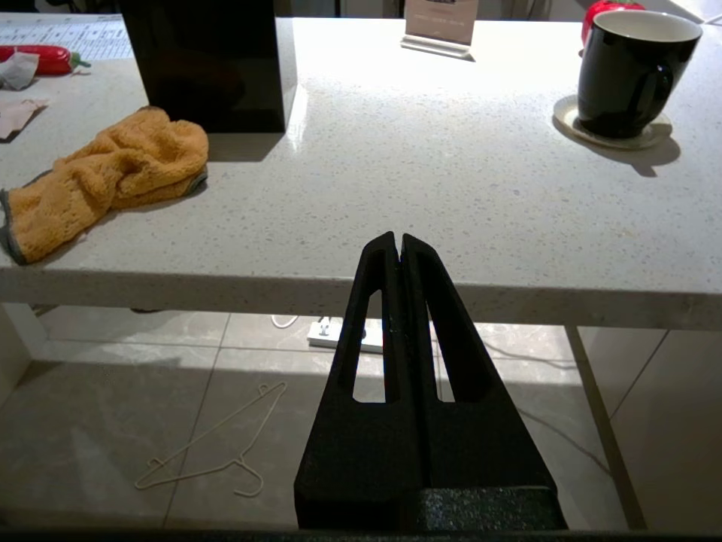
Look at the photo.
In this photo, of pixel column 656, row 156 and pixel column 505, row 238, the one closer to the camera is pixel column 505, row 238.
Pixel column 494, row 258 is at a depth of 35.6cm.
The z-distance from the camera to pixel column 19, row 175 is 43.4cm.
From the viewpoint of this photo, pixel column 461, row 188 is 42.4cm away.
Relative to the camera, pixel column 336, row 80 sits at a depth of 59.7cm.
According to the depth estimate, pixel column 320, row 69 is 62.5cm from the camera.
